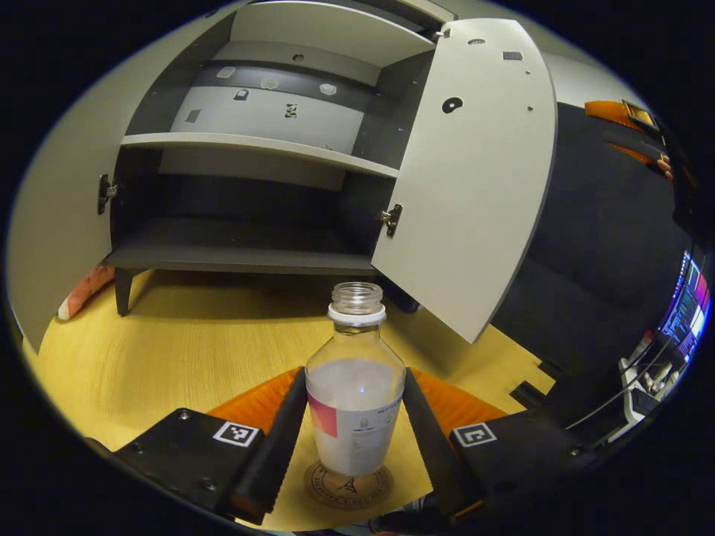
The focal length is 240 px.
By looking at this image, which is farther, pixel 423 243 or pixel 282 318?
pixel 282 318

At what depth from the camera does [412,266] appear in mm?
332

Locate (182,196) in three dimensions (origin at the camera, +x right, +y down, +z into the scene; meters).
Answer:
(-0.394, -0.186, 0.410)

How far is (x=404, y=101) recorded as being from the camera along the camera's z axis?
37.0cm

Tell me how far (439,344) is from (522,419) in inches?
15.63

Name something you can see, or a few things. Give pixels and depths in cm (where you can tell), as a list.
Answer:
- coaster [348, 485]
- bottle [355, 418]: 10.0 cm

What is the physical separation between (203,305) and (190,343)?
10.5 centimetres

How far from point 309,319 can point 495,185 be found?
372mm

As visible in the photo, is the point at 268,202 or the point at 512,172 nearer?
the point at 512,172

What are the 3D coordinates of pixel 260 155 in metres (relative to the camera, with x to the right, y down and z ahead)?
(-0.218, -0.287, 0.451)

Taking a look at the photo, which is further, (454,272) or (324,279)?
(324,279)

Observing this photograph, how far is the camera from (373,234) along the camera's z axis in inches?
16.99

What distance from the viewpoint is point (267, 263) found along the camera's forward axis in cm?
33.0

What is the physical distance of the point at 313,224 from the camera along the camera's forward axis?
583 millimetres

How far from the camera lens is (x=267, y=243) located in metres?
0.400

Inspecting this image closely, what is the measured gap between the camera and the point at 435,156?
299 mm

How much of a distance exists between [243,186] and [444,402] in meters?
0.559

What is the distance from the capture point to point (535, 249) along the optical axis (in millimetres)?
799
